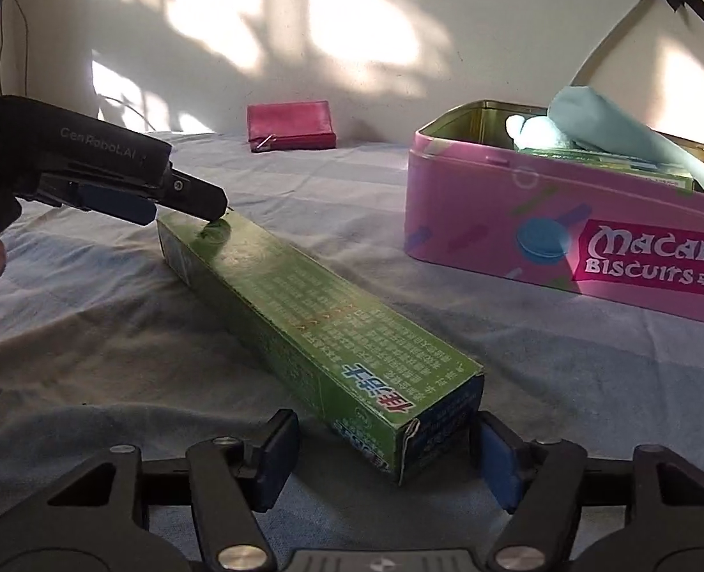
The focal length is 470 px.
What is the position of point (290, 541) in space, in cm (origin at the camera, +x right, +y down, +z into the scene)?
(-1.8, 7.0, 11.5)

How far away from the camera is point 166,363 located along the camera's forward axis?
0.175m

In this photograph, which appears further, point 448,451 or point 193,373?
point 193,373

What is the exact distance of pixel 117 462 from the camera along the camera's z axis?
7.7 cm

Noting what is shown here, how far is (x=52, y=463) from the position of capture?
13.0 centimetres

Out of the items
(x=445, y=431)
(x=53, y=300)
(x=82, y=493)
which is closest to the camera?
(x=82, y=493)

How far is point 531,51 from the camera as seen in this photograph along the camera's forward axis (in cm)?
43.3

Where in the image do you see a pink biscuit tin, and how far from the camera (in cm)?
(636, 253), 20.0 cm

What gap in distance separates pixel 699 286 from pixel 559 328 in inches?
3.36

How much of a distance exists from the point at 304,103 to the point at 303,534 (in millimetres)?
483

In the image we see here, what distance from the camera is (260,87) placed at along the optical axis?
21.93 inches

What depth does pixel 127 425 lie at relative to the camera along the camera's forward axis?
0.146 m

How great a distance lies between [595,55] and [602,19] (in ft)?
0.140

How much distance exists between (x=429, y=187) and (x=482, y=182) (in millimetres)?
28

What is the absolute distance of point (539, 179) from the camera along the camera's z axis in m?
0.206

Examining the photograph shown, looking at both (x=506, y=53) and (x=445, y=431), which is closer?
(x=445, y=431)

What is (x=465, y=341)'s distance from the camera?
18.5cm

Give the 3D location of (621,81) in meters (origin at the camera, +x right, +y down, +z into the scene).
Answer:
(0.284, -0.224, 0.412)

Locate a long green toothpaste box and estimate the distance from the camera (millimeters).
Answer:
(317, 329), 138 millimeters
